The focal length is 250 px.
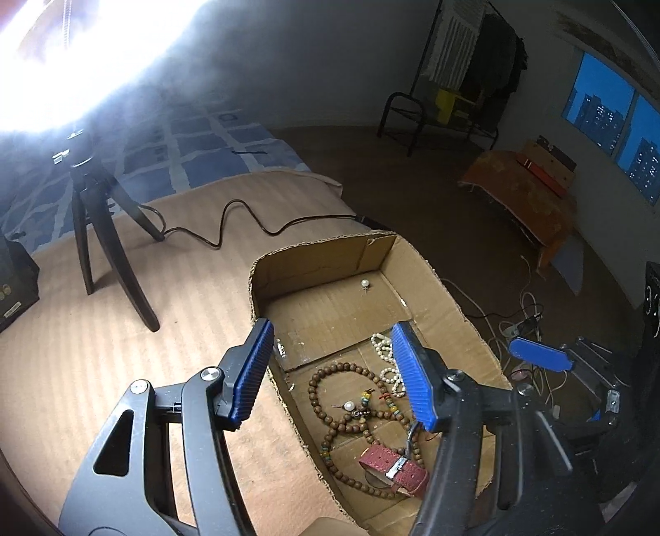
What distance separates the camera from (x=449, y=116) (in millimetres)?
1524

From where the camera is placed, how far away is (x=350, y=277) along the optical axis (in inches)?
11.57

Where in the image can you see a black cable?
(222, 223)

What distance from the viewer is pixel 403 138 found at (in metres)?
1.734

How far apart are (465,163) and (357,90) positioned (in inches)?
40.35

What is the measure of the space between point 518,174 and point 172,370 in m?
1.579

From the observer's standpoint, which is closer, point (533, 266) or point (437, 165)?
point (533, 266)

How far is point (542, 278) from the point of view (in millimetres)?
970

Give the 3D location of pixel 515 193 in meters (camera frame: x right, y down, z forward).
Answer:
(1.009, -0.362, 1.087)

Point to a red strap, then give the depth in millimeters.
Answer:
(391, 468), 123 millimeters

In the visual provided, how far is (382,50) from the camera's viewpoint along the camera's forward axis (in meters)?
1.278

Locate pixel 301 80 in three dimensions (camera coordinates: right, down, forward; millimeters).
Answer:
(-174, -1083, 1246)

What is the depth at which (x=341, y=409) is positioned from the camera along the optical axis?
0.640ft

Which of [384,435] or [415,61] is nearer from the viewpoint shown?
[384,435]

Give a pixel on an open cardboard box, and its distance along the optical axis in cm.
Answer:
[321,255], 25.0 cm

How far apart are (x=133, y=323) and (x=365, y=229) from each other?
0.341m

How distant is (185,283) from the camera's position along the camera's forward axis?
0.837ft

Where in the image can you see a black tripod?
[102,230]

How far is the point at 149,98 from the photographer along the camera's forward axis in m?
0.570

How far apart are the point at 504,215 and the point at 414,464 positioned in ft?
5.068

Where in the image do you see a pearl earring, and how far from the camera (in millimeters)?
[349, 405], 196 millimeters

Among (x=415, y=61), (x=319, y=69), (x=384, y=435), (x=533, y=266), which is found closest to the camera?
(x=384, y=435)
